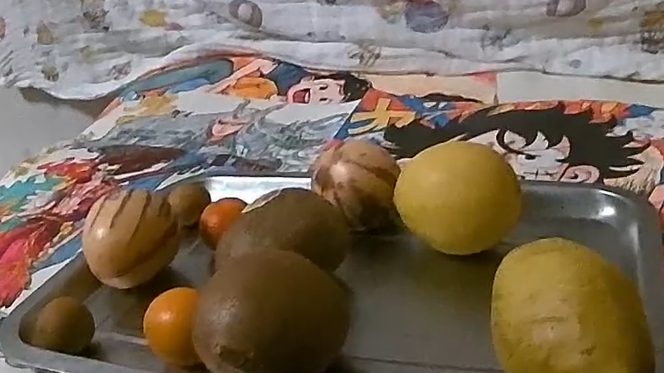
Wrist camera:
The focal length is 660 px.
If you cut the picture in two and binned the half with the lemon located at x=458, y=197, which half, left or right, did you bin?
right
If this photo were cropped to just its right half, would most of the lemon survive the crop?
yes
